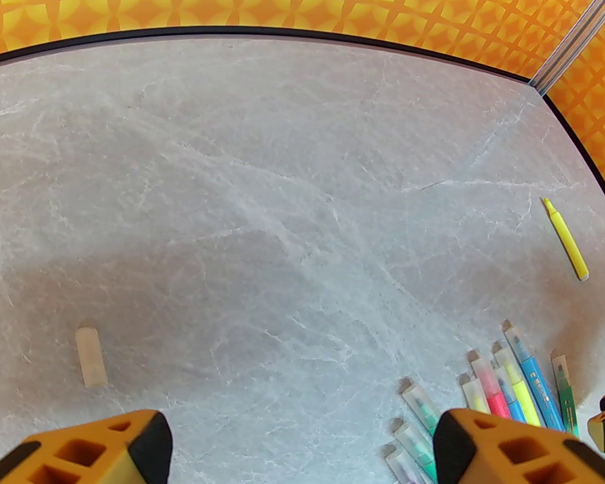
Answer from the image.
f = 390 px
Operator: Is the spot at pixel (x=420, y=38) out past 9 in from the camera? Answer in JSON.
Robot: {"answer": true}
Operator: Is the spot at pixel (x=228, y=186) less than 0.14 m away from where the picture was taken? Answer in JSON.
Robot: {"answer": false}
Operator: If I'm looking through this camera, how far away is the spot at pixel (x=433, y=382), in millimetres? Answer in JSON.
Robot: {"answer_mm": 272}
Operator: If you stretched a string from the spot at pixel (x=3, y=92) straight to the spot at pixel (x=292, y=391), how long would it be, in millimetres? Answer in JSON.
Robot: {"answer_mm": 390}
